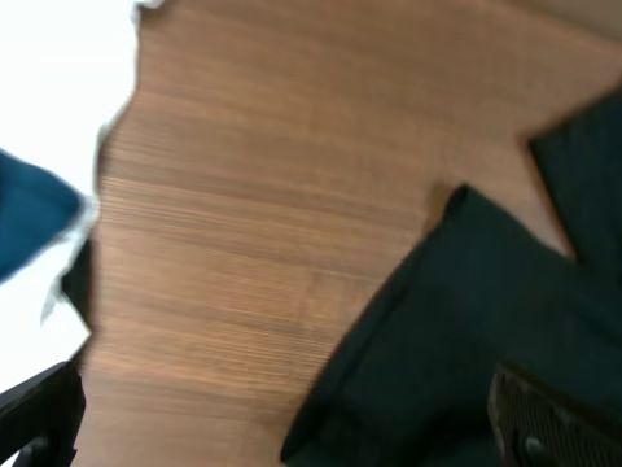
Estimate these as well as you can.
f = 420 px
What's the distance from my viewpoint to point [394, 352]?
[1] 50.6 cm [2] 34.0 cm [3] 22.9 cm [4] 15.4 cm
2
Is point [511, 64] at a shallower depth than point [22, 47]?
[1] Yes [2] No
2
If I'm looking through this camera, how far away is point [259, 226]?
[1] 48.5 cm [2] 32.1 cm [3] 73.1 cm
2
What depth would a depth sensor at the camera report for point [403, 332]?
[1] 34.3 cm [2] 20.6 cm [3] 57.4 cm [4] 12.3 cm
1
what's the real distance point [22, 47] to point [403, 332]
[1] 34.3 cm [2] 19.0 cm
1
